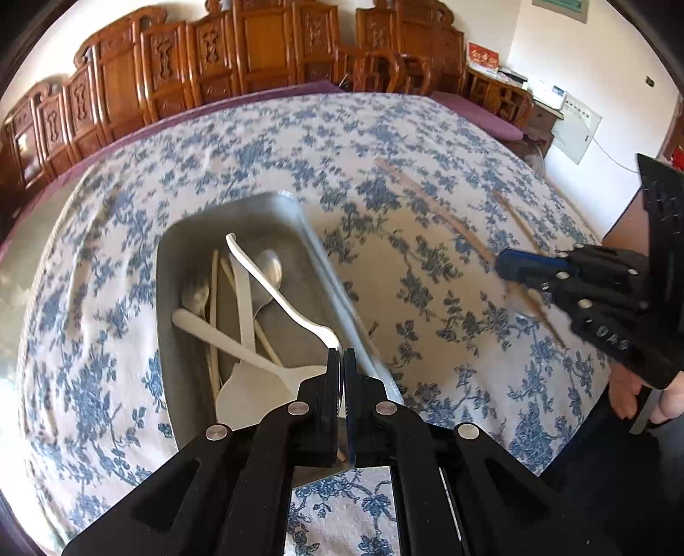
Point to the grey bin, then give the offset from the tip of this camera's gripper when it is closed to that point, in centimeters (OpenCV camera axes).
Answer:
(252, 202), offset (-7.7, -11.1, 7.8)

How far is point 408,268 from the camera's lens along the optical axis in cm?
24.2

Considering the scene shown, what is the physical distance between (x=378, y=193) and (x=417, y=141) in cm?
20.4

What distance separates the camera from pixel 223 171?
1.040 feet

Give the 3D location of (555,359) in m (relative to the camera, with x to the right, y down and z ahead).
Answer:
(0.218, 0.070, 0.194)

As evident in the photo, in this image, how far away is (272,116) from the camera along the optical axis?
0.439m

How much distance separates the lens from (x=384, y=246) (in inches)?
10.03

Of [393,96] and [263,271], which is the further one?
[393,96]

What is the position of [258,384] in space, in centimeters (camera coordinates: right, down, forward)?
(-5.4, 6.2, 15.9)

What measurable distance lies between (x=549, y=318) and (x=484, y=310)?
0.307 feet

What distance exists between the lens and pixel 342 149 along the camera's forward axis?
36.0 cm

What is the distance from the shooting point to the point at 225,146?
1.193 ft

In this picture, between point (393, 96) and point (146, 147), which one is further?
point (393, 96)

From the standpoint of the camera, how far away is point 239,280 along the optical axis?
0.636 ft

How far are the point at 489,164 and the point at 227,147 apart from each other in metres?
0.468

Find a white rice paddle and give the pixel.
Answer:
(252, 385)

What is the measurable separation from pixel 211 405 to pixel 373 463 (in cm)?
14.2

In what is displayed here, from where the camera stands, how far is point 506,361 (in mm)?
194

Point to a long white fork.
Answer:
(277, 295)

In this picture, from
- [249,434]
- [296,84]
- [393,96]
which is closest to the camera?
[249,434]
